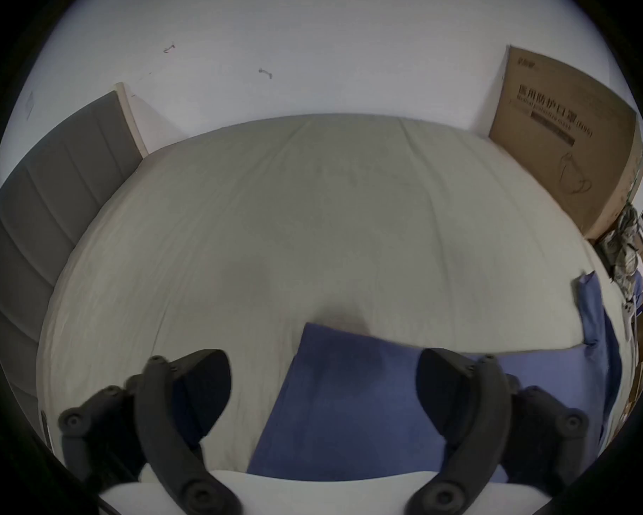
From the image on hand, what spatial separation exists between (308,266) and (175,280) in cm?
15.5

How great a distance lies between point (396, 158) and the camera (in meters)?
0.33

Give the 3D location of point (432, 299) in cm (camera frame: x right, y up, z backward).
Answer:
(10.3, -4.0, -16.6)

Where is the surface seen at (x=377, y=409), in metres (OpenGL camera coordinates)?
(0.040, -0.109, -0.113)

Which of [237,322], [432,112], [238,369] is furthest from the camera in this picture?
[432,112]

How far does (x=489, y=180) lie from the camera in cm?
30.8

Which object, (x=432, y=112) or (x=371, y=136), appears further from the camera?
(x=432, y=112)

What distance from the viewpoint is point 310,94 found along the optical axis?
0.53 metres

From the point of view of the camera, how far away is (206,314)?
0.540 ft

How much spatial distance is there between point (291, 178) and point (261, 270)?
0.557ft

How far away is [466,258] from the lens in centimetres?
19.2

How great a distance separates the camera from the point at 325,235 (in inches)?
8.58

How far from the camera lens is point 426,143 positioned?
1.310 ft

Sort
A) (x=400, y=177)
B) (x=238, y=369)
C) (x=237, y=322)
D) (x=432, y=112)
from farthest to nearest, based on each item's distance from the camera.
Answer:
1. (x=432, y=112)
2. (x=400, y=177)
3. (x=237, y=322)
4. (x=238, y=369)

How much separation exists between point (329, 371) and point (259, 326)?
0.07 meters

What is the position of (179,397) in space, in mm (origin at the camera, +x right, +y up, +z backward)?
(-48, -47, -45)

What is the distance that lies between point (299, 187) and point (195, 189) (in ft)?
0.66

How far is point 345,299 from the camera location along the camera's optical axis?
17.1cm

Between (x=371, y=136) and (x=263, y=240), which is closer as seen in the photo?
(x=263, y=240)

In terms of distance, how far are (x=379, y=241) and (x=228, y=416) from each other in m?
0.22

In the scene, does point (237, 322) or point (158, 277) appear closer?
point (237, 322)

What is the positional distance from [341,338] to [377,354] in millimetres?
32

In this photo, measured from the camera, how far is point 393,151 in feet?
1.16
